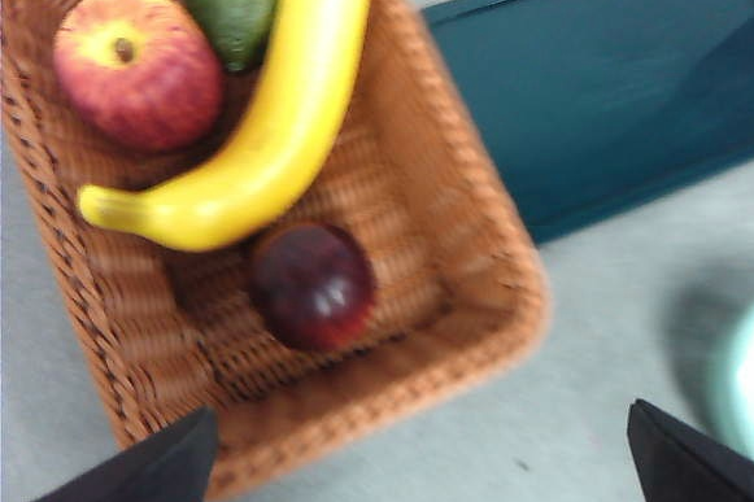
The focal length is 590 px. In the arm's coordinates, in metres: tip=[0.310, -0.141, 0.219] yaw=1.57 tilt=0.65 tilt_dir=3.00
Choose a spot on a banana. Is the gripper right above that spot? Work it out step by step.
Banana: at (217, 203)
Spot straight below the gripper: (387, 439)
Gap right in the image ~ -0.080 m
Gap up in the image ~ 0.102 m
Image right, in the arm's axes = (cos(yaw), sin(yaw)) = (cos(1.57), sin(1.57)) = (0.001, 1.000)
Image up, in the arm's axes = (-sin(yaw), cos(yaw)) = (-1.000, 0.001)
Move = gap right * image right + gap up * image up = -0.080 * (0.001, 1.000) + 0.102 * (-1.000, 0.001) = (-0.102, -0.080) m
New position = tip + move = (0.310, -0.141) + (-0.102, -0.080) = (0.208, -0.221) m
Length of the move = sqrt((-0.102)**2 + (-0.080)**2) = 0.130 m
Lined up (within 0.02 m)? 0.130 >= 0.02, so no
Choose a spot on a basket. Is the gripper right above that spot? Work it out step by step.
Basket: at (174, 339)
Spot straight below the gripper: (387, 439)
Gap right in the image ~ -0.104 m
Gap up in the image ~ 0.046 m
Image right, in the arm's axes = (cos(yaw), sin(yaw)) = (cos(1.57), sin(1.57)) = (0.001, 1.000)
Image up, in the arm's axes = (-sin(yaw), cos(yaw)) = (-1.000, 0.001)
Move = gap right * image right + gap up * image up = -0.104 * (0.001, 1.000) + 0.046 * (-1.000, 0.001) = (-0.046, -0.104) m
New position = tip + move = (0.310, -0.141) + (-0.046, -0.104) = (0.264, -0.245) m
Length of the move = sqrt((-0.046)**2 + (-0.104)**2) = 0.114 m
Lined up (within 0.02 m)? 0.114 >= 0.02, so no
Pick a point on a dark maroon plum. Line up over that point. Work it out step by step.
Dark maroon plum: at (313, 280)
Spot straight below the gripper: (387, 439)
Gap right in the image ~ -0.036 m
Gap up in the image ~ 0.064 m
Image right, in the arm's axes = (cos(yaw), sin(yaw)) = (cos(1.57), sin(1.57)) = (0.001, 1.000)
Image up, in the arm's axes = (-sin(yaw), cos(yaw)) = (-1.000, 0.001)
Move = gap right * image right + gap up * image up = -0.036 * (0.001, 1.000) + 0.064 * (-1.000, 0.001) = (-0.064, -0.036) m
New position = tip + move = (0.310, -0.141) + (-0.064, -0.036) = (0.246, -0.177) m
Length of the move = sqrt((-0.064)**2 + (-0.036)**2) = 0.073 m
Lined up before the move (within 0.02 m)? 0.073 >= 0.02, so no
